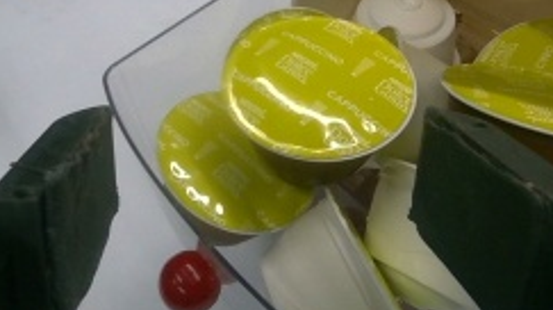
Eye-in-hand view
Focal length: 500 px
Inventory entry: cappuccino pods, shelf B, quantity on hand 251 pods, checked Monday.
How much is the width of the small red knob near (190, 283)? -> About 1.5 cm
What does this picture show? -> A gripper's two dark jaws are held over a clear plastic container of coffee pods with yellow-green lids.
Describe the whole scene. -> A clear container holds several coffee pods with shiny yellow-green lids, and some lids are printed with the word cappuccino. A shiny red ball-shaped object is near the bottom, and a white round object is near the top. Dark green gripper jaws come in from the left and right, and a pale surface shows at the left.
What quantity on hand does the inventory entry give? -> 251 pods
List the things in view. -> Coffee pods, clear container, red ball-shaped object, white round object, gripper jaws
Estimate how far from the lens the small red knob near (190, 283) is. -> About 13.1 cm
